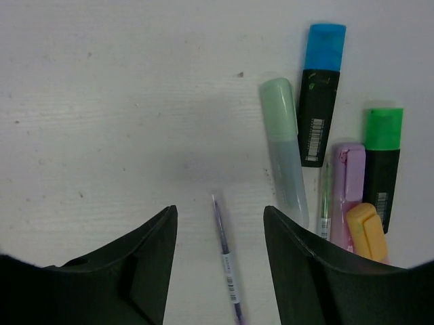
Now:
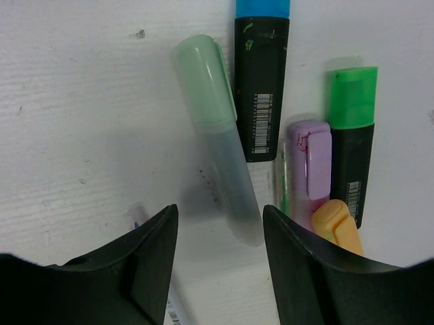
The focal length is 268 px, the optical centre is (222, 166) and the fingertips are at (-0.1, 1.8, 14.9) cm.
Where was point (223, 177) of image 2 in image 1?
[283, 175]
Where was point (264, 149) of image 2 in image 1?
[314, 158]
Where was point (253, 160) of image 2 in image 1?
[306, 165]
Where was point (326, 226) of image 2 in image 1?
[357, 220]
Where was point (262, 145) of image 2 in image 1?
[313, 155]
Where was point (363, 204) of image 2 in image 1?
[389, 212]
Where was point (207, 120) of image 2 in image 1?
[277, 132]
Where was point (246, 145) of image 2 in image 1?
[302, 153]
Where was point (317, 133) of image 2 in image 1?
[355, 151]
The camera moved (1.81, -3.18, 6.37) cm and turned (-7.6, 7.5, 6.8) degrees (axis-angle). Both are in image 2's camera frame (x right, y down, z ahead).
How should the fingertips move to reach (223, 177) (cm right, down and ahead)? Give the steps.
In image 1: (283, 175)
Lens distortion: small
With the camera's turn undone = (283, 175) rotated by (7.6, -7.5, -6.8) degrees = (246, 134)
Disparity in y = 134 − 177 = -43 px
Pixels from centre = 134 − 166 = -32 px
Depth = (focal length × move down − pixels from centre × move ahead) / disparity = (268 × (-3.18) − (-32) × 6.37) / (-43) = (-852.24 − (-203.84)) / (-43) = -648.4 / (-43) = 15.1 cm
Right of the camera = (x − centre x) × depth / focal length = (223 − 222) × 15.1 / 268 = 0.1 cm
Down from the camera = (y − centre y) × depth / focal length = (177 − 166) × 15.1 / 268 = 0.6 cm
Offset = (right, down, depth) − fingertips = (0.1, 0.6, 15.1) − (-0.1, 1.8, 14.9) = (0.2, -1.2, 0.2) cm
Between the fingers? maybe
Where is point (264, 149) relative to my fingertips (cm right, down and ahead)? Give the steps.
In image 1: (314, 158)
Lens distortion: small
With the camera's turn undone = (314, 158) rotated by (7.6, -7.5, -6.8) degrees = (274, 114)
Disparity in y = 114 − 149 = -35 px
Pixels from centre = 114 − 166 = -52 px
Depth = (focal length × move down − pixels from centre × move ahead) / disparity = (268 × (-3.18) − (-52) × 6.37) / (-35) = (-852.24 − (-331.24)) / (-35) = -521 / (-35) = 14.9 cm
Right of the camera = (x − centre x) × depth / focal length = (264 − 222) × 14.9 / 268 = 2.3 cm
Down from the camera = (y − centre y) × depth / focal length = (149 − 166) × 14.9 / 268 = -0.9 cm
Offset = (right, down, depth) − fingertips = (2.3, -0.9, 14.9) − (-0.1, 1.8, 14.9) = (2.4, -2.7, 0.0) cm
Between the fingers? no
